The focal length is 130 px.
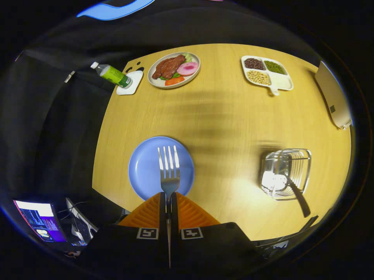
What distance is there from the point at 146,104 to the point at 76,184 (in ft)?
2.933

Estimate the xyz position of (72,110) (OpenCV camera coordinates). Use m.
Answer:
(-0.773, -0.250, 0.586)

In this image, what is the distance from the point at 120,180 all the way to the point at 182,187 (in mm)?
247

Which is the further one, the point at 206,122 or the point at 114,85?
the point at 114,85

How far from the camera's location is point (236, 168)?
282 mm

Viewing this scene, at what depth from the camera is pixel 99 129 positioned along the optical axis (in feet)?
2.650

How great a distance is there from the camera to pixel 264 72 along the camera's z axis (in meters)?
0.280

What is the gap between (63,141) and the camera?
1.830ft

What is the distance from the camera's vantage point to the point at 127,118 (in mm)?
443

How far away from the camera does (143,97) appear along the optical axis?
0.436 meters

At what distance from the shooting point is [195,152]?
0.326m

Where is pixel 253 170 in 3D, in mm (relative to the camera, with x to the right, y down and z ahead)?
(160, 79, 264)

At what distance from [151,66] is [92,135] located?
720mm

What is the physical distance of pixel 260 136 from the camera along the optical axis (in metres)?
0.274

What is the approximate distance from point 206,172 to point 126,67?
74.6cm

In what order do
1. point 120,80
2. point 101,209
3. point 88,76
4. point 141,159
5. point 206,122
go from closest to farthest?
point 206,122 < point 141,159 < point 120,80 < point 88,76 < point 101,209

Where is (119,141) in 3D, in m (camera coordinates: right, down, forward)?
(-0.255, 0.006, 0.434)

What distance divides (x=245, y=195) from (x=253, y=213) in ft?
0.216

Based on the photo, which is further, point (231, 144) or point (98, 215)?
point (98, 215)

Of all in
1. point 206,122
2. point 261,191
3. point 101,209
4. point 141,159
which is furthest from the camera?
point 101,209

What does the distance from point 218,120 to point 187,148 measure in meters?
0.119

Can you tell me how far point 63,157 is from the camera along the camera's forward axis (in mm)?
554

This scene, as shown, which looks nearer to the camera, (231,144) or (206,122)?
(231,144)
